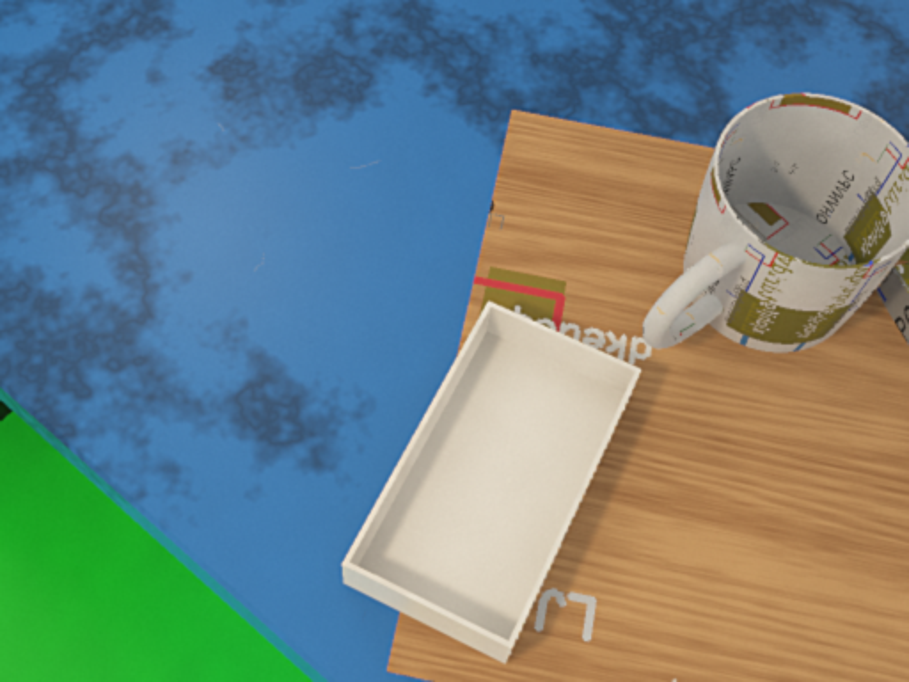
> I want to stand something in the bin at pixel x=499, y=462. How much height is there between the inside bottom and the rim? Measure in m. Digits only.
0.020
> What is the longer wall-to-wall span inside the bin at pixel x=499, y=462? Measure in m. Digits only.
0.118
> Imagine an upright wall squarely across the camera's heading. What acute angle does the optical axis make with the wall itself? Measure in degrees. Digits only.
29
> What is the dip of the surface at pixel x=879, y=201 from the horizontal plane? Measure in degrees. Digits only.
87
